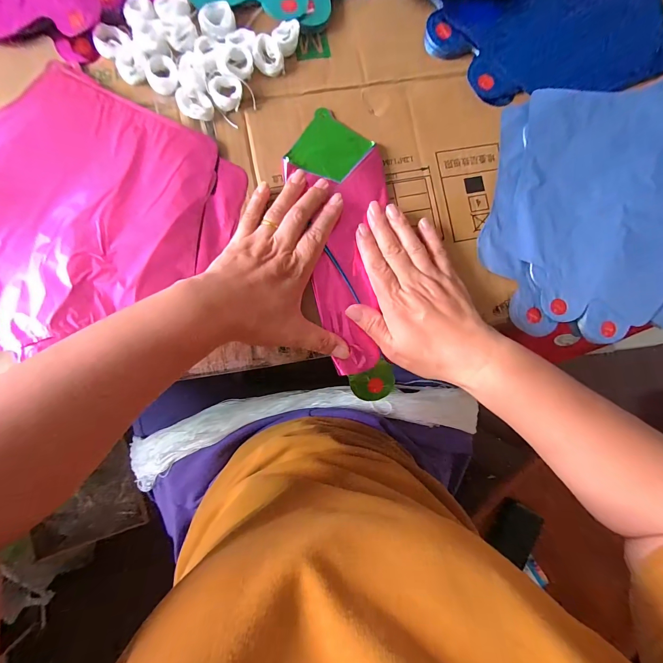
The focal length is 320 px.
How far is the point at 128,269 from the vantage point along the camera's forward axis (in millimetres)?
274

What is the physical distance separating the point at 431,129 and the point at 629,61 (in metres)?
0.219

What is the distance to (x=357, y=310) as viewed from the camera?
10.90 inches

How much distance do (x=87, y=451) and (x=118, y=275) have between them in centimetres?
14.8

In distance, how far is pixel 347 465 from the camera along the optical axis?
0.311m

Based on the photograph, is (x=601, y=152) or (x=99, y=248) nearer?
(x=99, y=248)

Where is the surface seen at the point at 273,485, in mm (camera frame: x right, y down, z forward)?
(-53, 142, 295)

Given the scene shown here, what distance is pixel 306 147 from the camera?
11.80 inches

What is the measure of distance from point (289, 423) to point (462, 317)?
0.261m

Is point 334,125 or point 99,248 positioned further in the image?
point 334,125

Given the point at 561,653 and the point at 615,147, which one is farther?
the point at 615,147

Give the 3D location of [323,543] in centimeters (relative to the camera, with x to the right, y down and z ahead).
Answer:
(-0.5, 12.1, 18.3)

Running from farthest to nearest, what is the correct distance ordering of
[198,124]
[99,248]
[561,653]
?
[198,124], [99,248], [561,653]

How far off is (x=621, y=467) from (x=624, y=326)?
0.148 m

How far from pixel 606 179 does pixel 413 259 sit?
8.68 inches

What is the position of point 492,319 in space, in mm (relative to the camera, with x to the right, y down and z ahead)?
(154, -12, 306)

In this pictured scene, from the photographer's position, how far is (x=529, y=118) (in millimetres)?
313

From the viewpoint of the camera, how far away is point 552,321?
0.303 metres

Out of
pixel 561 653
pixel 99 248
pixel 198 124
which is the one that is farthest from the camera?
pixel 198 124

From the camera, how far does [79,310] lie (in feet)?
0.868

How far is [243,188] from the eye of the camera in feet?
0.973

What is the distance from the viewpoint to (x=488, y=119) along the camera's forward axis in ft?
1.034

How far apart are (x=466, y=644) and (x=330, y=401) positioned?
31.7 cm
